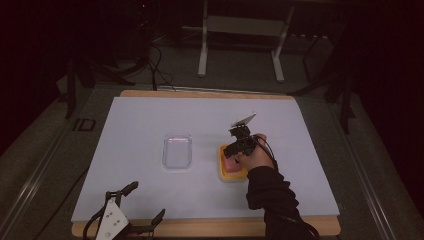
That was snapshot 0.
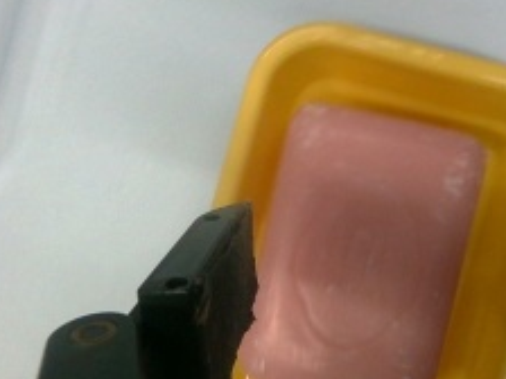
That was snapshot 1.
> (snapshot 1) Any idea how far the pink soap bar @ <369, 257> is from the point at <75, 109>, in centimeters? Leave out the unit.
12.3
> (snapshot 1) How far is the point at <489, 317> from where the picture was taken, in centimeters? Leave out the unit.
12.6
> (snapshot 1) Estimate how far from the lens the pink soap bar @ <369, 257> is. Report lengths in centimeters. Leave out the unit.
11.9
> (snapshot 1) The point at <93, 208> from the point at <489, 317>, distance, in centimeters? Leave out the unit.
13.8
